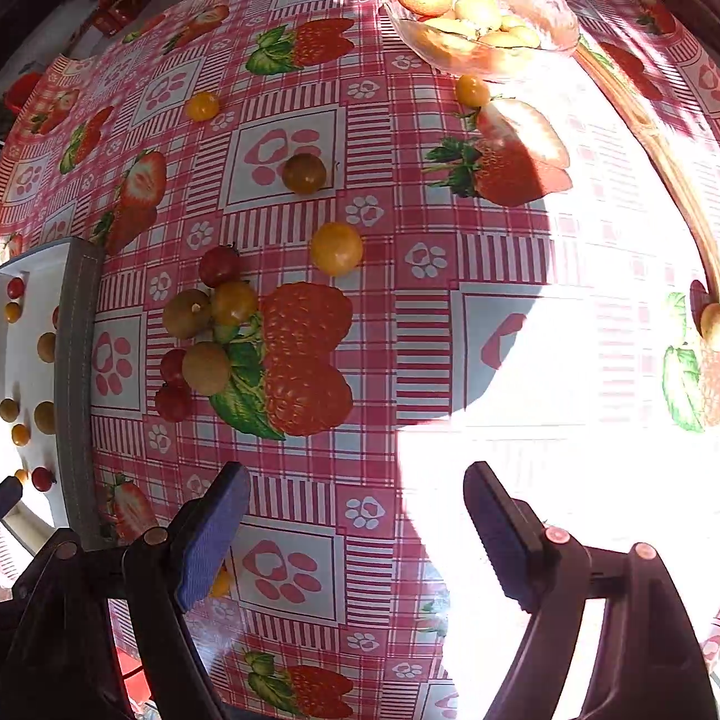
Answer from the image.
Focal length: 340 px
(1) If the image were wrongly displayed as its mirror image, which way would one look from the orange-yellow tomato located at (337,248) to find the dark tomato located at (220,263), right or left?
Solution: right
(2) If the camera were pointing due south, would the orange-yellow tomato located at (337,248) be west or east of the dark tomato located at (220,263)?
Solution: west
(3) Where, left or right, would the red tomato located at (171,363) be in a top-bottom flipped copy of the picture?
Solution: left
